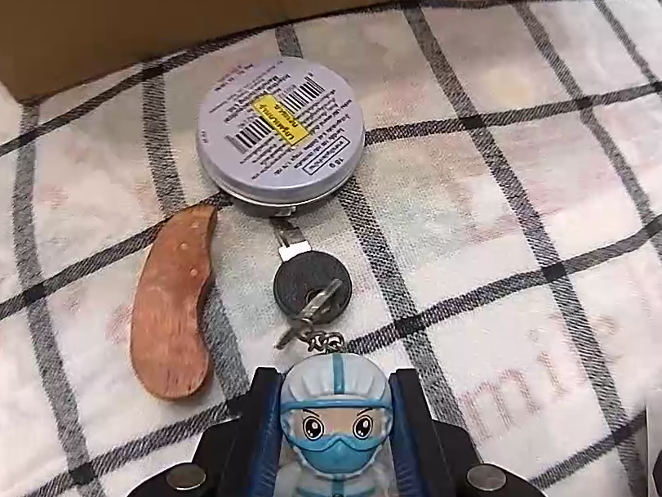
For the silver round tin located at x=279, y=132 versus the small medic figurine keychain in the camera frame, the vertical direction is up.
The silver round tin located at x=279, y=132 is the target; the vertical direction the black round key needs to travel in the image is up.
